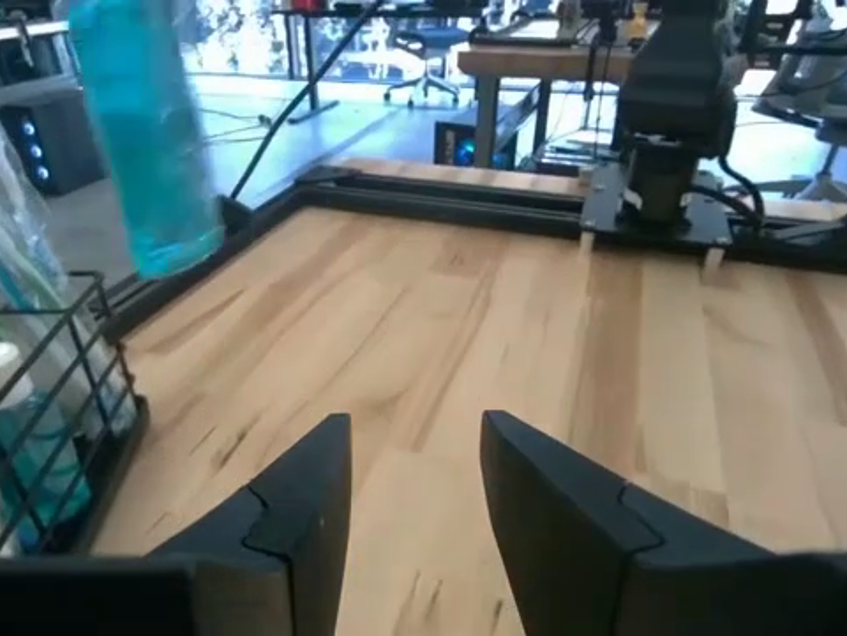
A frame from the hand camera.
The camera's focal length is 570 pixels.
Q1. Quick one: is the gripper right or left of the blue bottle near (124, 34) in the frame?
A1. right

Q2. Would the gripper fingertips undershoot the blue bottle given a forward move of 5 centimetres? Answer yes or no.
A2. no

